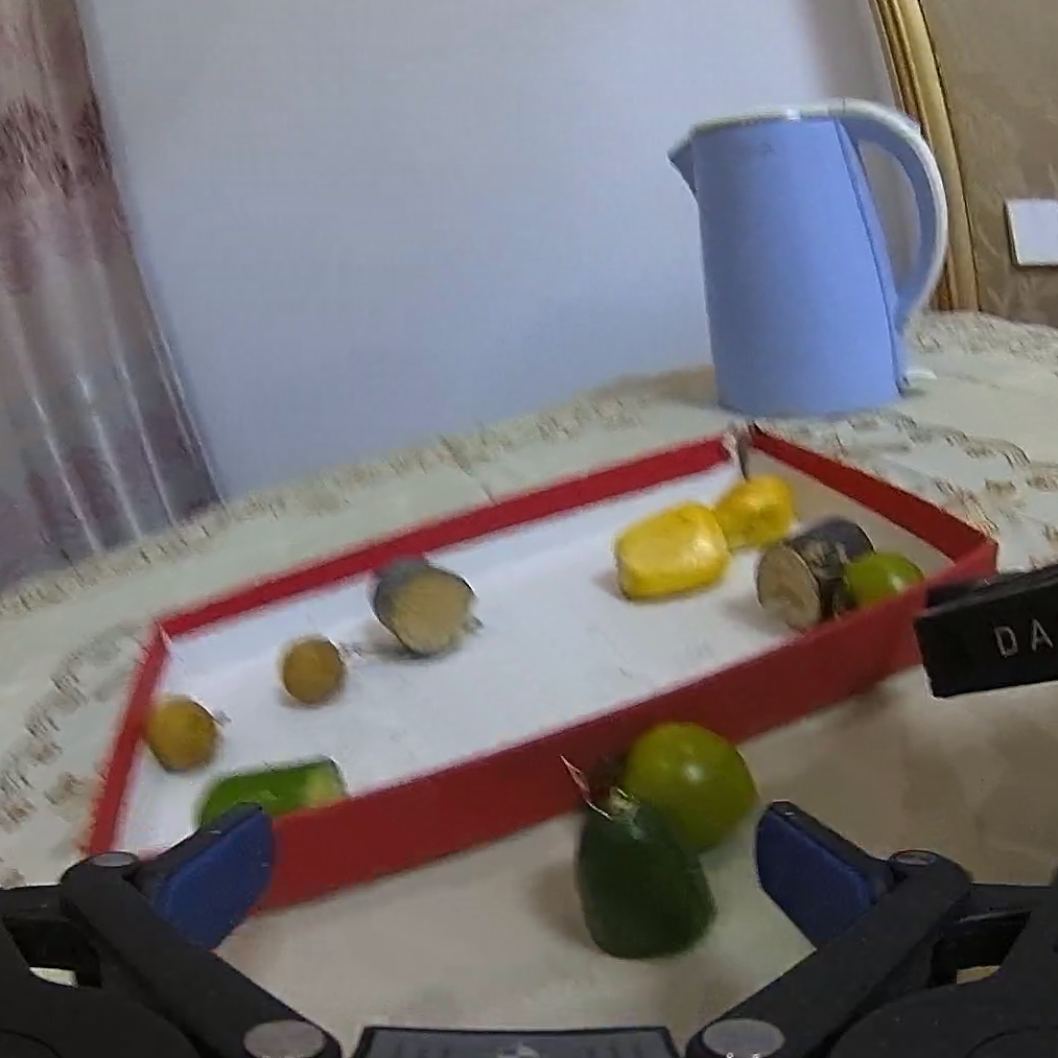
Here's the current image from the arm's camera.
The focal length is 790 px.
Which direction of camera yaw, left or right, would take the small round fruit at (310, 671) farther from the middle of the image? Right.
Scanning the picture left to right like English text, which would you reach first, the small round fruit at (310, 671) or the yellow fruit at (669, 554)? The small round fruit.
